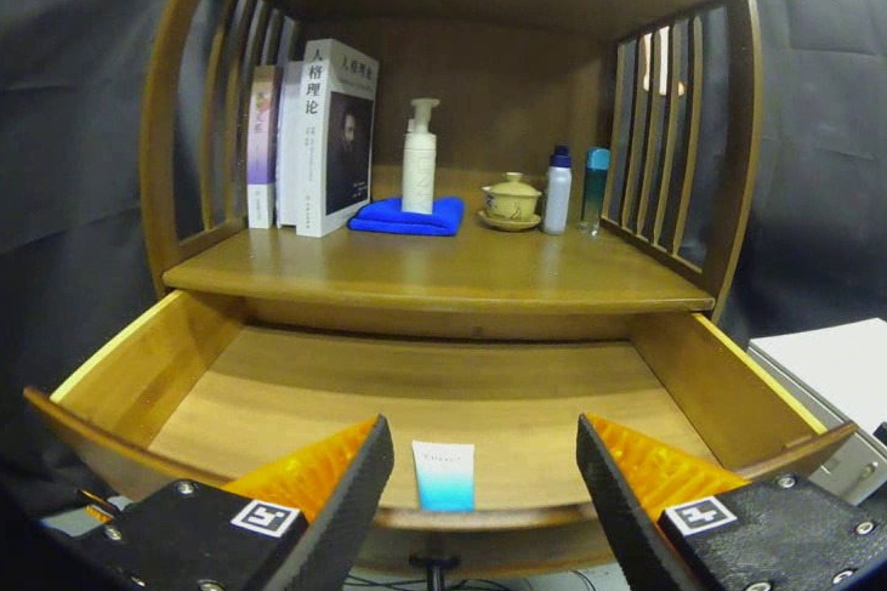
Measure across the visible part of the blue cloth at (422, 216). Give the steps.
True size ≈ 14.1 cm
Opposite edges: (354, 216), (462, 216)
Size in pixels = 462 - 354 = 108 px
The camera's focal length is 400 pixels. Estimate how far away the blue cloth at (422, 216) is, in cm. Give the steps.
Depth = focal length · true size / size in pixels = 400 · 14.1 / 108 = 52.2 cm
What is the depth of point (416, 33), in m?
0.54
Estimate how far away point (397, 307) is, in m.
0.31
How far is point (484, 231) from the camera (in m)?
0.54
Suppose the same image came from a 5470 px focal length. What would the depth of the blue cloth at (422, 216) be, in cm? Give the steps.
Depth = focal length · true size / size in pixels = 5470 · 14.1 / 108 = 714.1 cm
